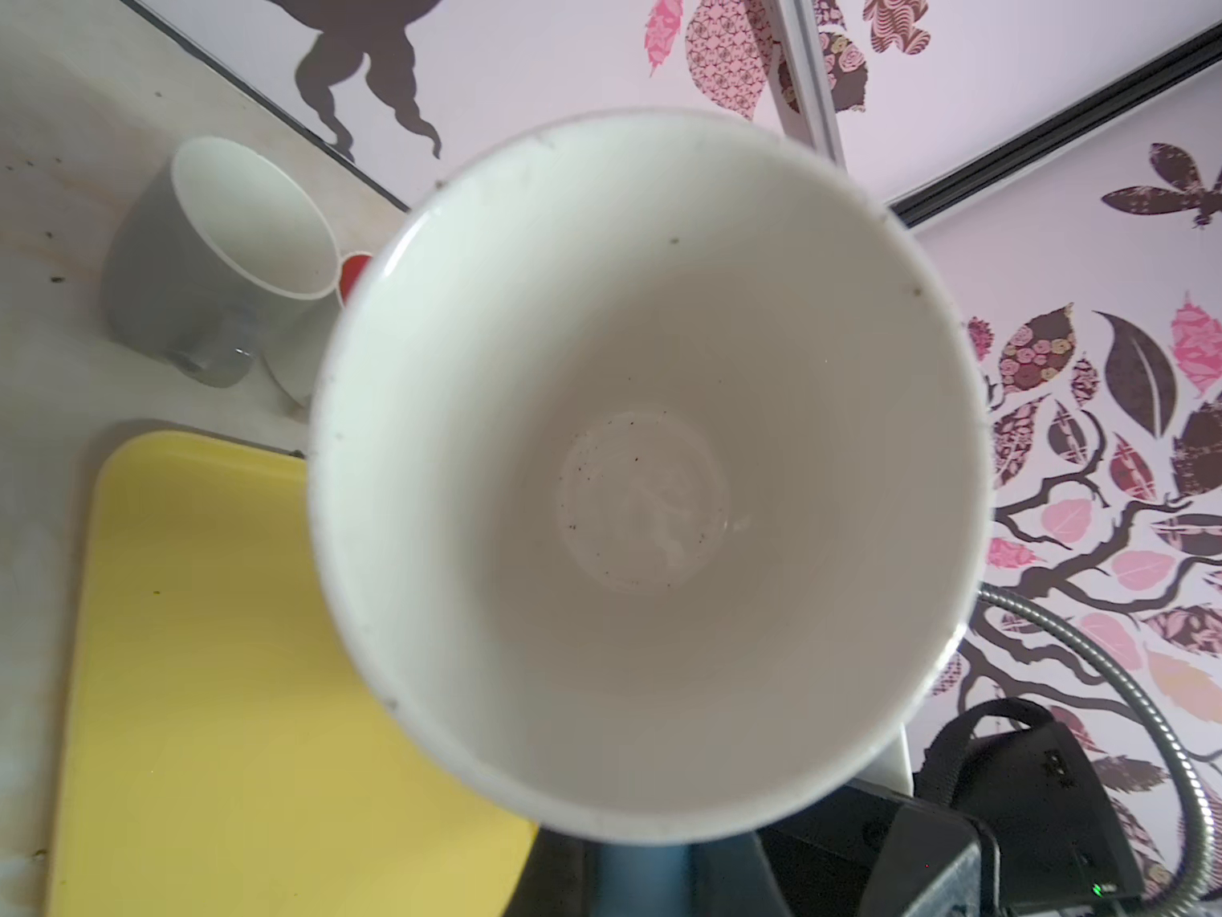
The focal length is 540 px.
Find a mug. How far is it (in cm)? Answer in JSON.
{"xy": [219, 266], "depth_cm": 24.6}
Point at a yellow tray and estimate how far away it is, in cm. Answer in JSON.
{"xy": [262, 831], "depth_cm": 26.1}
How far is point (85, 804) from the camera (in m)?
0.21
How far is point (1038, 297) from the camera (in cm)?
73.8
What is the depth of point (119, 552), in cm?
25.1
